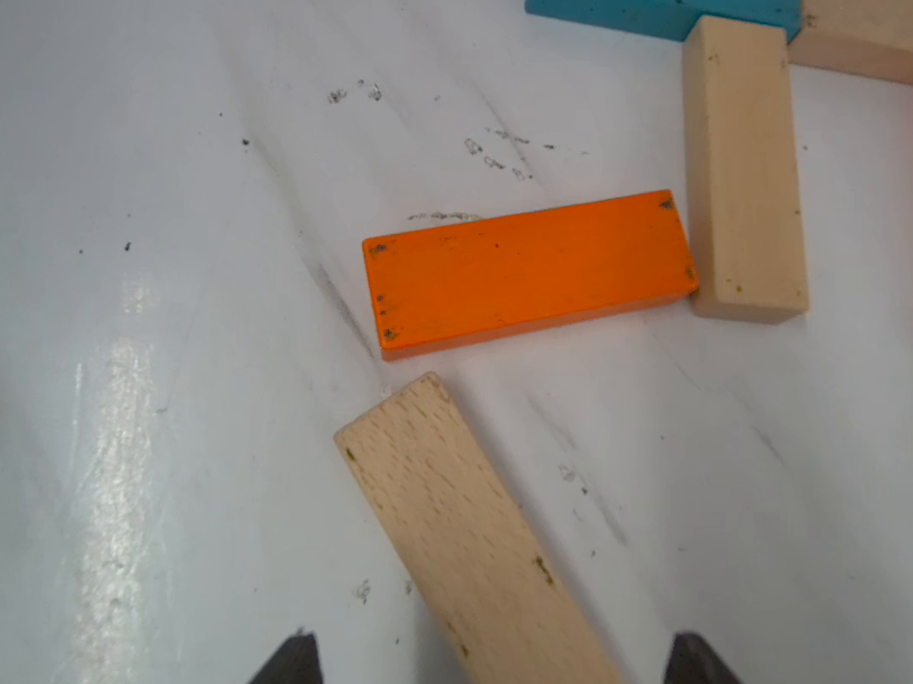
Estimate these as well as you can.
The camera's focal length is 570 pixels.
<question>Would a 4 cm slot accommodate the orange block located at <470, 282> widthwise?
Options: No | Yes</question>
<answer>Yes</answer>
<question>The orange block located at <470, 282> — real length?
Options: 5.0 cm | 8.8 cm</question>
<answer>8.8 cm</answer>
